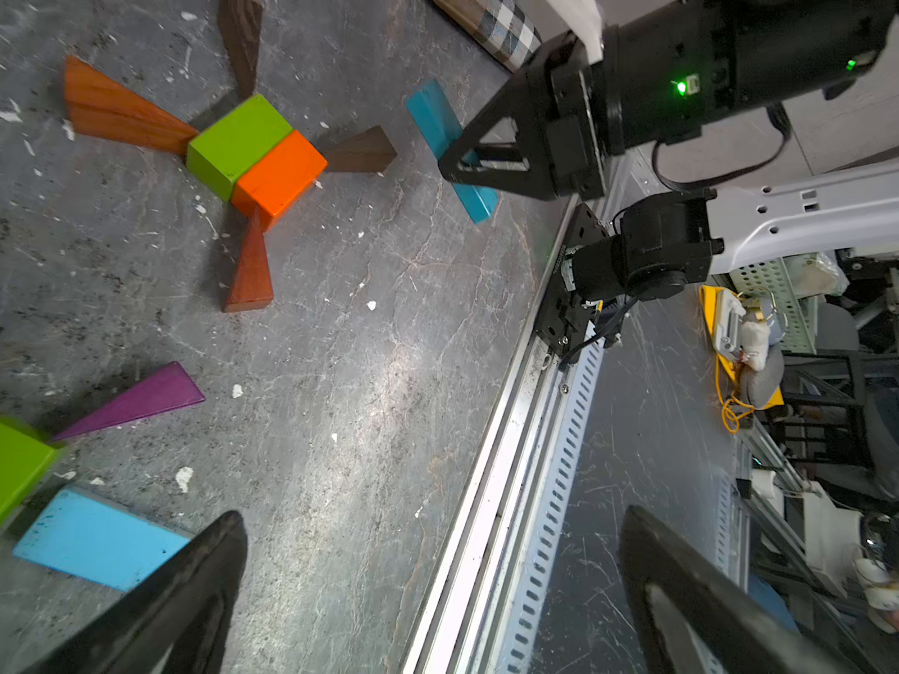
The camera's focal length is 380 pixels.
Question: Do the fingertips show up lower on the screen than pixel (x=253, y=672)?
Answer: No.

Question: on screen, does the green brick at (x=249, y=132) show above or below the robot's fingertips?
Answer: Above.

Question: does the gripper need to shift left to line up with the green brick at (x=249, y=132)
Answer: Yes.

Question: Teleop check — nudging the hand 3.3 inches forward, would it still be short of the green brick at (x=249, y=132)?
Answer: Yes.

